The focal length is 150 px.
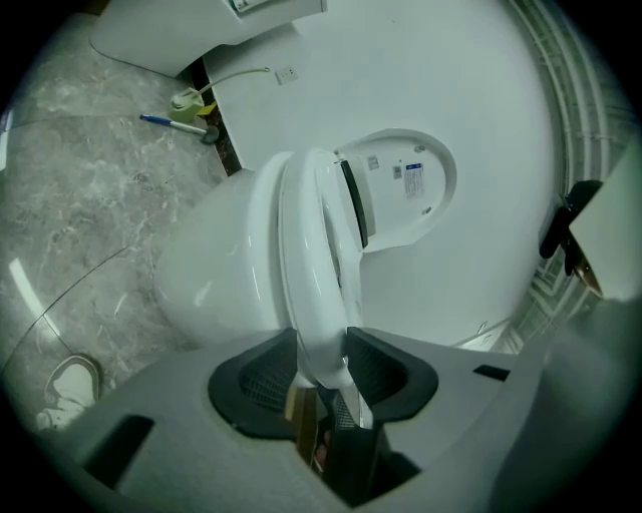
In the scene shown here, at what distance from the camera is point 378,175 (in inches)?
19.08

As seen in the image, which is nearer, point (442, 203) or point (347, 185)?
point (347, 185)

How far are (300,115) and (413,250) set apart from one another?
83.3 cm

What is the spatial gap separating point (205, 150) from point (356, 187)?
66.3 cm

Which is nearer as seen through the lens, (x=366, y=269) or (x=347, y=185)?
(x=347, y=185)

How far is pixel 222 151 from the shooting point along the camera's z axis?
22.17 inches

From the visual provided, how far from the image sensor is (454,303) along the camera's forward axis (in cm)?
91.8

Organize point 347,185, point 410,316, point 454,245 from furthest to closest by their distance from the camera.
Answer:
point 410,316 > point 454,245 > point 347,185

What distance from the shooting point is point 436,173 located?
0.506 m

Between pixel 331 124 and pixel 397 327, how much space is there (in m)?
1.380

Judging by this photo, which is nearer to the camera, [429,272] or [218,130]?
[218,130]

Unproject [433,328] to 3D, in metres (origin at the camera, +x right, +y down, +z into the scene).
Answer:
(1.006, 0.662, 1.083)

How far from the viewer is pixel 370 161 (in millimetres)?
458

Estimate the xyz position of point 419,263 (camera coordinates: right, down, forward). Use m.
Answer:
(0.559, 0.051, 0.765)

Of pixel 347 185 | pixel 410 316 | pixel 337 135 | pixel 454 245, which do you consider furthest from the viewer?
pixel 410 316

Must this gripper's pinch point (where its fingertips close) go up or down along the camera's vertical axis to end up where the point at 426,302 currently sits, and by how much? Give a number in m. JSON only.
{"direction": "down", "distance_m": 0.288}

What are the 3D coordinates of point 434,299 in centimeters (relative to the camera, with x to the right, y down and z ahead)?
(80.7, 32.0, 90.0)

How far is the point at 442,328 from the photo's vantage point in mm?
1086

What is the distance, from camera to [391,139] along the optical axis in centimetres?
42.6

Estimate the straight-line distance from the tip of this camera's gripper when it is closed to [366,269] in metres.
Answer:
0.742

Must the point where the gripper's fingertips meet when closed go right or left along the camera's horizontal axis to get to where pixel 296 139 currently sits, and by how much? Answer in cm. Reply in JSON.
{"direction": "left", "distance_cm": 10.9}

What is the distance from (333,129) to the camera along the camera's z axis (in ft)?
1.671

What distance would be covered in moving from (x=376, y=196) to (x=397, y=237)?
0.614ft

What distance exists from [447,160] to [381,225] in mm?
424

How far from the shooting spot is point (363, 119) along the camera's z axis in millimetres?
474

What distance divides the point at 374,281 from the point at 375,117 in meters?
0.808

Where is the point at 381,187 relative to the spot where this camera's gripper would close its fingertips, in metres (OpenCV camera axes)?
(0.215, -0.297, 0.397)
